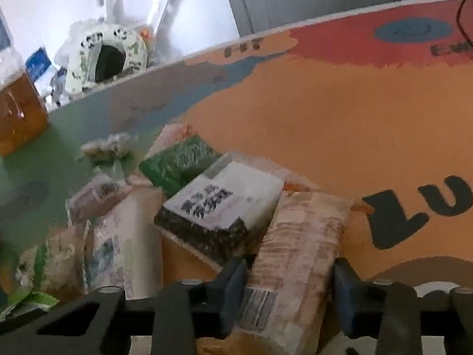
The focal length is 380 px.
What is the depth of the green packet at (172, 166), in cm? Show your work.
True size ≈ 4.6 cm
Edge pixels: (152, 183), (205, 140)
Size in the image = √((205 − 152)² + (183 − 140)²) = 68 px
Distance from the camera = focal length × true size / size in the image = 380 × 4.6 / 68 = 25.7 cm
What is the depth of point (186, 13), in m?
1.74
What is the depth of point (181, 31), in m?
1.79
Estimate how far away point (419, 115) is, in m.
0.27
